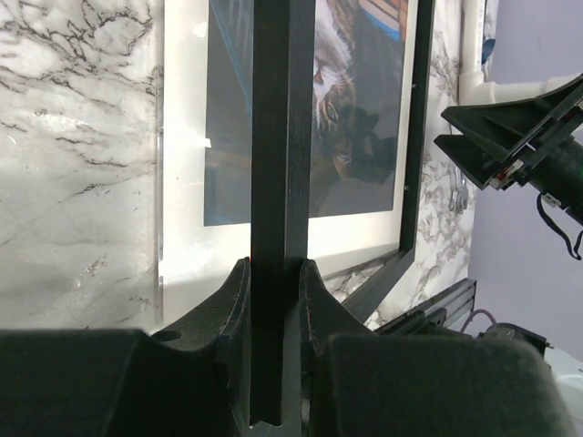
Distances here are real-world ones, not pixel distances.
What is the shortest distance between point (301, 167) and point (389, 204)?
275 mm

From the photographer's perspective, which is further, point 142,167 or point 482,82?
point 482,82

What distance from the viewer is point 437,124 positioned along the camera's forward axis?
49.1 cm

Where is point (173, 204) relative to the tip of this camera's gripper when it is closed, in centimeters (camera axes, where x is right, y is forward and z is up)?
(-5.6, 3.6, 2.8)

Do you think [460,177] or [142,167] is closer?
[142,167]

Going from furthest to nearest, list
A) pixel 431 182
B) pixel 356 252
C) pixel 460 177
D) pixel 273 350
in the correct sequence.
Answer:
pixel 460 177 → pixel 431 182 → pixel 356 252 → pixel 273 350

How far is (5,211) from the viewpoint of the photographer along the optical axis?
130 millimetres

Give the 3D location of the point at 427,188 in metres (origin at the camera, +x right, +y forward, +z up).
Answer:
(0.182, 0.488, 0.047)

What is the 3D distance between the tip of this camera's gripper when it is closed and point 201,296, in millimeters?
77

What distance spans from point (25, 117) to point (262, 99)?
8.9 centimetres

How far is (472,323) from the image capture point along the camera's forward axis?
2.528 feet

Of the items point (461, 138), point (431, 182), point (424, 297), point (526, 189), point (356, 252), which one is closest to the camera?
point (356, 252)

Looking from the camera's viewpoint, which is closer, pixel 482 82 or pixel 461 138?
pixel 461 138

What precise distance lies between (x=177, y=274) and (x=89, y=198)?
6.0 cm

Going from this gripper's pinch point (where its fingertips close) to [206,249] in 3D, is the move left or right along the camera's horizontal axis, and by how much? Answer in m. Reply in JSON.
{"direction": "left", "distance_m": 0.044}

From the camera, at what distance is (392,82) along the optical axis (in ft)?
1.200

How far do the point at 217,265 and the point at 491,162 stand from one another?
0.359m

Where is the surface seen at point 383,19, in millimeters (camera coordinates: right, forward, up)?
(83, 334, 192)

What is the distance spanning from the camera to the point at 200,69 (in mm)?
187

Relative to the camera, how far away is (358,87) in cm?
31.4

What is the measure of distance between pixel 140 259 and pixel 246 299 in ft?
0.307

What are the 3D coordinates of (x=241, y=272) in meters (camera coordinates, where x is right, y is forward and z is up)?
(-0.019, 0.126, -0.018)

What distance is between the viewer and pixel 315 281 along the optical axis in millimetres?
115

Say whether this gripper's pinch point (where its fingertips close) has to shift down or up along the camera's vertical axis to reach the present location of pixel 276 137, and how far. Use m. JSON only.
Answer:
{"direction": "up", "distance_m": 0.050}

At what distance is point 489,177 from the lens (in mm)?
417

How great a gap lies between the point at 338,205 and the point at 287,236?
18.5cm

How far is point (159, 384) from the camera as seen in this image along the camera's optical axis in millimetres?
46
